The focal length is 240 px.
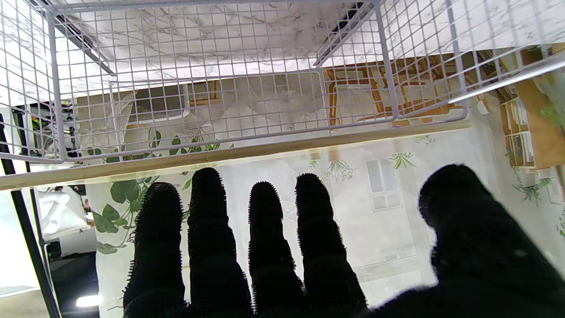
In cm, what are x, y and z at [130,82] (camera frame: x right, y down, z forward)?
(-27.3, -14.8, 45.2)

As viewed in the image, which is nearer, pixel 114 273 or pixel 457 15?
pixel 457 15

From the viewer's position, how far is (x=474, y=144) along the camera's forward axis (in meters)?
0.80

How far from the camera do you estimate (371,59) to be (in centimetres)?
51.6

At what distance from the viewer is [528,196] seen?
833 mm

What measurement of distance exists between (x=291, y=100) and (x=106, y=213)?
611 millimetres

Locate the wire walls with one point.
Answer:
(220, 88)

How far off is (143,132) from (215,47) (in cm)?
42.5

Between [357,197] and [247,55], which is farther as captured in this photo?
[357,197]

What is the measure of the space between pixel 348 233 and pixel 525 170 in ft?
2.31

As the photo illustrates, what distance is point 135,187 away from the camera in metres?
0.67

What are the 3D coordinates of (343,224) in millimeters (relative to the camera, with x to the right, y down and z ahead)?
(194, 183, 697)

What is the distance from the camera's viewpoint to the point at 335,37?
1.294 ft

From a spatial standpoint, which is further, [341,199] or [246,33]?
[341,199]

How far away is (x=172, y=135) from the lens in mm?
687

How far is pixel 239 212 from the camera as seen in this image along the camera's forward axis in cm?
67.9

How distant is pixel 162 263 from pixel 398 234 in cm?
75.5

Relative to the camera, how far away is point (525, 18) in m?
0.41
